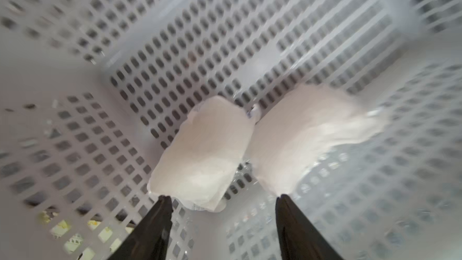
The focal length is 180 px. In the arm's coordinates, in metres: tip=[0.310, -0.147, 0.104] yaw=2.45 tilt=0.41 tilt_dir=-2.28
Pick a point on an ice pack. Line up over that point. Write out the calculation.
Ice pack: pixel (203, 149)
Where the gripper would land: (223, 167)
Error right in the image: about -0.016 m
Error up in the image: about 0.014 m
Image right, in the arm's axes = (cos(yaw), sin(yaw)) = (cos(2.45), sin(2.45)) = (-0.770, 0.638)
Image up, in the arm's axes = (-sin(yaw), cos(yaw)) = (-0.638, -0.770)
Move = error right * image right + error up * image up = -0.016 * (-0.770, 0.638) + 0.014 * (-0.638, -0.770) = (0.003, -0.021) m
Goal = tip + move = (0.310, -0.147) + (0.003, -0.021) = (0.313, -0.168) m
Length of the move = sqrt(0.003^2 + (-0.021)^2) = 0.021 m
Lined up already (within 0.02 m)? 0.021 >= 0.02, so no
